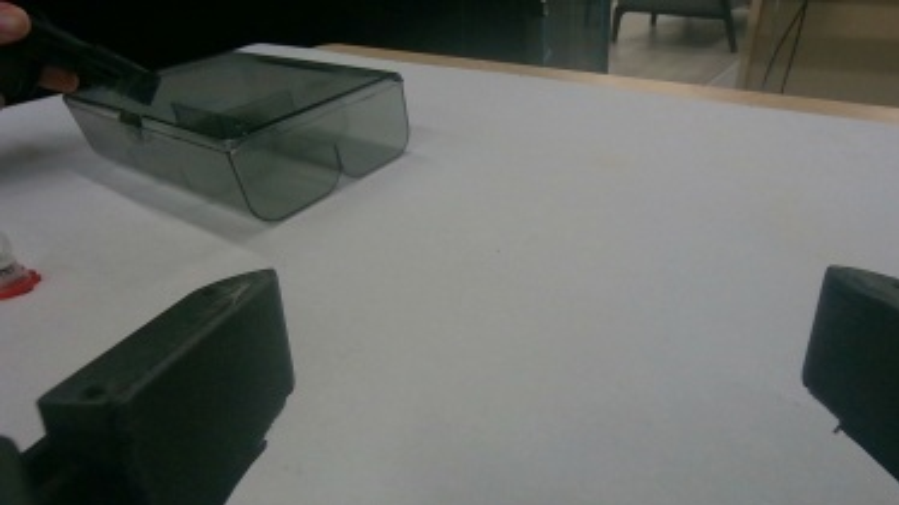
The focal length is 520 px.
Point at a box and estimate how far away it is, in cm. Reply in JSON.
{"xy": [275, 150], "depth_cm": 26.6}
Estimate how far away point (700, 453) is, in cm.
15.0
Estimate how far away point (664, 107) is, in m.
0.389
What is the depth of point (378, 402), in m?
0.174
